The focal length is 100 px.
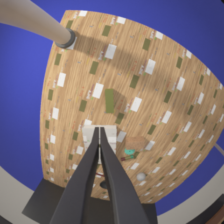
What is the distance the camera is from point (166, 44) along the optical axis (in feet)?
1.053

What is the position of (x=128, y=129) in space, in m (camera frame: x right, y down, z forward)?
(0.074, 0.076, 0.449)

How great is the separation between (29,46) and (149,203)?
247.5 cm

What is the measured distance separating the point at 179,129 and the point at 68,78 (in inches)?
22.46

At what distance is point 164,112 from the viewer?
16.50 inches

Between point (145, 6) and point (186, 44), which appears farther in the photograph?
point (186, 44)

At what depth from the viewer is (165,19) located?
0.809m

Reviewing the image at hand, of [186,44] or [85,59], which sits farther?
[186,44]

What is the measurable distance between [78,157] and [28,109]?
1343 mm

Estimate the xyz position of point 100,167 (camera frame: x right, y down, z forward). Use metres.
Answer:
(-0.058, 0.320, 0.538)

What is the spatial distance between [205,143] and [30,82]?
1.995 metres

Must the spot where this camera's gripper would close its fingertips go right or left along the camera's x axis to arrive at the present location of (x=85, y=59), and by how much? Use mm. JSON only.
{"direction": "left", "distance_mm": 84}

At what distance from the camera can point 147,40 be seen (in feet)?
1.057

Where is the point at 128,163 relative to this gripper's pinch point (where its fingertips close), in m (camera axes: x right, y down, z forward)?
(0.109, 0.255, 0.410)

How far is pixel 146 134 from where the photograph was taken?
0.457m

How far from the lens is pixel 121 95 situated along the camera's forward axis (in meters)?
0.399

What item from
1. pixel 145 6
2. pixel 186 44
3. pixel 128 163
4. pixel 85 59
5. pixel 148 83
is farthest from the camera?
pixel 186 44

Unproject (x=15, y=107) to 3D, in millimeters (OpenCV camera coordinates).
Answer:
(-1628, -78, 1222)

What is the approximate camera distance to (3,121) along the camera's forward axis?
133.5 centimetres

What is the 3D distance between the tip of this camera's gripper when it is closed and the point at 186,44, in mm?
1555

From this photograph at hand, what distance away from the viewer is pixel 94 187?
2.072 ft

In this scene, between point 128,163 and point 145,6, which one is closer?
point 128,163

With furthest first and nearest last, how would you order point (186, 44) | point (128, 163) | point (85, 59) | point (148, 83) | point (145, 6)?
1. point (186, 44)
2. point (145, 6)
3. point (128, 163)
4. point (148, 83)
5. point (85, 59)

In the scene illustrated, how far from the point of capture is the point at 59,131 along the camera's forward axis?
46.2cm

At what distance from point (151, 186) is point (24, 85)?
1940mm

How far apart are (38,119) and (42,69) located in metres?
0.761

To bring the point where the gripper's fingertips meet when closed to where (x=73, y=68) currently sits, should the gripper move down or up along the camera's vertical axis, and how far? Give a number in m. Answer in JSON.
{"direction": "up", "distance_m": 0.198}
